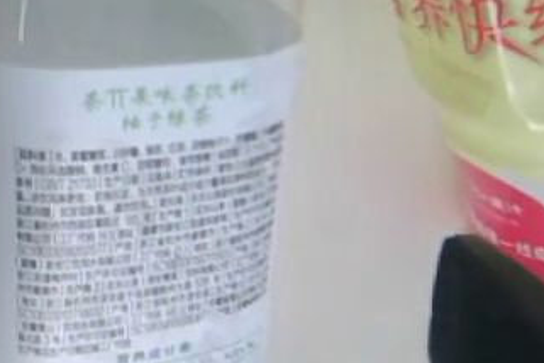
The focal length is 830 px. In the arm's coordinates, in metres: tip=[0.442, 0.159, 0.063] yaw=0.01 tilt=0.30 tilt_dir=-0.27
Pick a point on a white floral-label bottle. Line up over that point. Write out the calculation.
White floral-label bottle: pixel (122, 199)
Spot straight below the gripper: (156, 207)
Error right in the picture ≈ -0.006 m
Error up in the picture ≈ 0.002 m
Picture right, in the arm's axes = (cos(yaw), sin(yaw)) = (cos(0.01), sin(0.01)) = (1.000, 0.010)
Picture up, in the arm's axes = (-sin(yaw), cos(yaw)) = (-0.010, 1.000)
Move = error right × picture right + error up × picture up = -0.006 × (1.000, 0.010) + 0.002 × (-0.010, 1.000) = (-0.006, 0.002) m
New position = tip + move = (0.442, 0.159) + (-0.006, 0.002) = (0.436, 0.161) m
Length of the move = √((-0.006)² + 0.002²) = 0.006 m
Lined up already (within 0.02 m)? 0.006 < 0.02, so yes
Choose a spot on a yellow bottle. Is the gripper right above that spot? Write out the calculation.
Yellow bottle: pixel (538, 27)
Spot straight below the gripper: (156, 207)
Error right in the picture ≈ 0.076 m
Error up in the picture ≈ 0.020 m
Picture right, in the arm's axes = (cos(yaw), sin(yaw)) = (cos(0.01), sin(0.01)) = (1.000, 0.010)
Picture up, in the arm's axes = (-sin(yaw), cos(yaw)) = (-0.010, 1.000)
Move = error right × picture right + error up × picture up = 0.076 × (1.000, 0.010) + 0.020 × (-0.010, 1.000) = (0.076, 0.021) m
New position = tip + move = (0.442, 0.159) + (0.076, 0.021) = (0.518, 0.180) m
Length of the move = √(0.076² + 0.021²) = 0.079 m
Lined up (within 0.02 m)? 0.079 ≥ 0.02, so no
